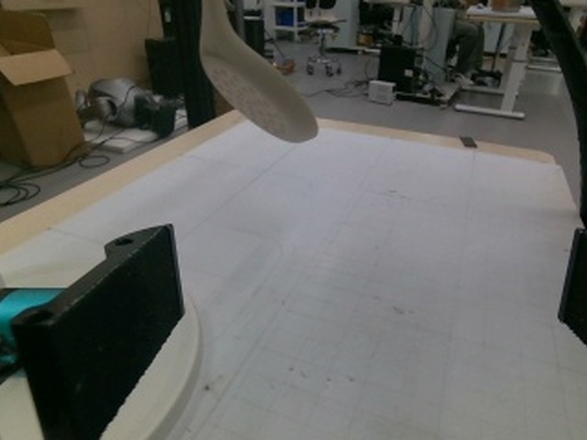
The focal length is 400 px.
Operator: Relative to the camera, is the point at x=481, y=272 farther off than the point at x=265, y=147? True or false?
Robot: False.
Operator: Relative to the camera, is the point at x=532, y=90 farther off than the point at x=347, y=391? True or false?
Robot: True.
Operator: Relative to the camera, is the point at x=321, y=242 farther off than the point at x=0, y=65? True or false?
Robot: False.
